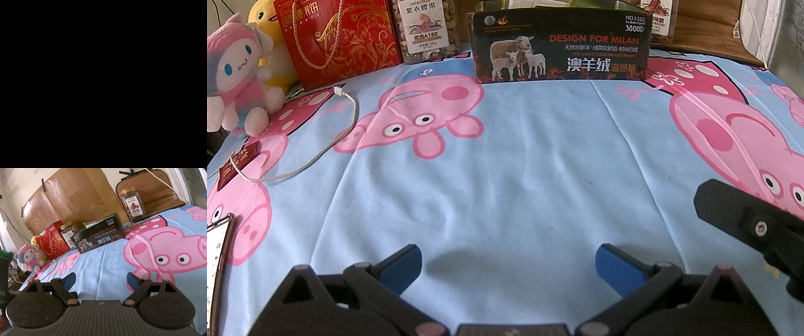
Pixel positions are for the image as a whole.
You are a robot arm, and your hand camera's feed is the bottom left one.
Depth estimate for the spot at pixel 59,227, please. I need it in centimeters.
51.5
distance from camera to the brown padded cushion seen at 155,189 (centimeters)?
40.5
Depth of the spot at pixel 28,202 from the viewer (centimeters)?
53.9
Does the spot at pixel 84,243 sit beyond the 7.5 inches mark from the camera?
Yes.
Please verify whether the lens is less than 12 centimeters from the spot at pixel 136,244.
No.
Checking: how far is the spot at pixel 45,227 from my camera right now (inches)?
25.1
